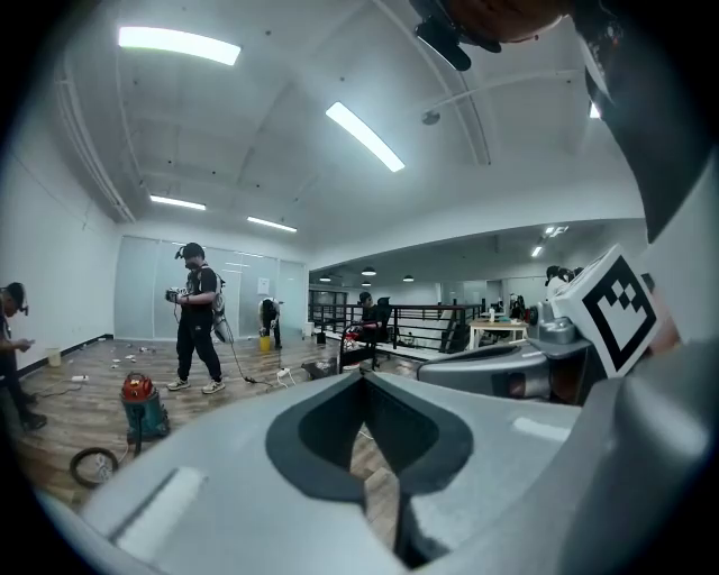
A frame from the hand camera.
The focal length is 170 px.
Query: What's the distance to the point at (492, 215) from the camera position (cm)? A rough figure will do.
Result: 212 cm
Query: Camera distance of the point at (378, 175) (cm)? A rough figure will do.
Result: 309 cm
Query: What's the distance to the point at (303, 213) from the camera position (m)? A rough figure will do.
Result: 4.60 m
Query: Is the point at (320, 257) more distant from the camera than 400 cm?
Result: yes
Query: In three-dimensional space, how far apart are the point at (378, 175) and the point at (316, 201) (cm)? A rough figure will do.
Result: 183 cm
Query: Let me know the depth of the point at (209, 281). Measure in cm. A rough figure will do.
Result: 141 cm
